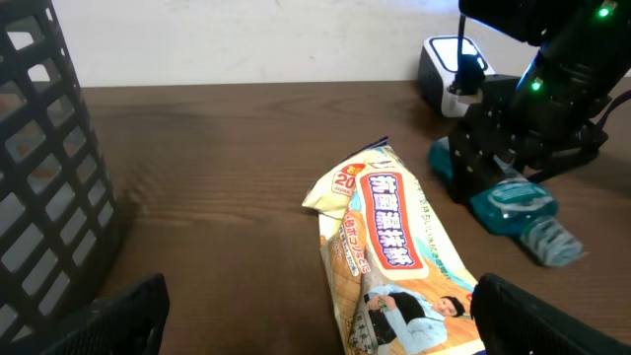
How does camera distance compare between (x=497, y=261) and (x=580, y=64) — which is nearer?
(x=580, y=64)

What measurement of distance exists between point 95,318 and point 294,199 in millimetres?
272

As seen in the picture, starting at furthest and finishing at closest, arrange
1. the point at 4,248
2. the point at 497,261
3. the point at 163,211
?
the point at 163,211 → the point at 497,261 → the point at 4,248

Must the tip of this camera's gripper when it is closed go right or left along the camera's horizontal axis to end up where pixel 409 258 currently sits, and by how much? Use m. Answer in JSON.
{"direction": "right", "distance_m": 0.067}

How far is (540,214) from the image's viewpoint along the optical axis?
28.1cm

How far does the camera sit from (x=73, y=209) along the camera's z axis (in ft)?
0.662

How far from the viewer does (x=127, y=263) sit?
27.2 centimetres

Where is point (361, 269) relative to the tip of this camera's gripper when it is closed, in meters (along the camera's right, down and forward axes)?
(0.032, 0.031, 0.130)

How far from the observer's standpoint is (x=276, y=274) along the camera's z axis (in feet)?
0.872

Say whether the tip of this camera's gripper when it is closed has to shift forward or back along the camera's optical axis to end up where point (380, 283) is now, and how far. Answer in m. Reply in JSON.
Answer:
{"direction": "forward", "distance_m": 0.119}

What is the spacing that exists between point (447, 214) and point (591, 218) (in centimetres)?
14.9

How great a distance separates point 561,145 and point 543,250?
9.0cm

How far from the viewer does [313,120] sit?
18.47 inches

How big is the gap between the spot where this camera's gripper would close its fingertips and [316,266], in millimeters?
182

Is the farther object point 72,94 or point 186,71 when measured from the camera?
point 186,71

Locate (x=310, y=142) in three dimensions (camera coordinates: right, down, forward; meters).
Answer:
(-0.010, -0.047, 0.424)

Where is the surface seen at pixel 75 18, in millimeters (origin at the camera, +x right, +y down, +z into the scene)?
(-385, -254, 503)

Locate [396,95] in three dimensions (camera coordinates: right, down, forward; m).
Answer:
(0.133, -0.140, 0.539)

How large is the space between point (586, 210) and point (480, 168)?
0.154 m

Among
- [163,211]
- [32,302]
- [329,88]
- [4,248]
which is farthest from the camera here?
[329,88]

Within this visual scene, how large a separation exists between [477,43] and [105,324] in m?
0.654

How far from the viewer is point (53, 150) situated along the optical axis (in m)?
0.180

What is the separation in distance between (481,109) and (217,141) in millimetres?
313

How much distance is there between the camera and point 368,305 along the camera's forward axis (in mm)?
203

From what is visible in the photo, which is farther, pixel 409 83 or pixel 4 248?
pixel 409 83

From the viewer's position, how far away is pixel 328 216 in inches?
12.32

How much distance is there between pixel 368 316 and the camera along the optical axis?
0.199 meters
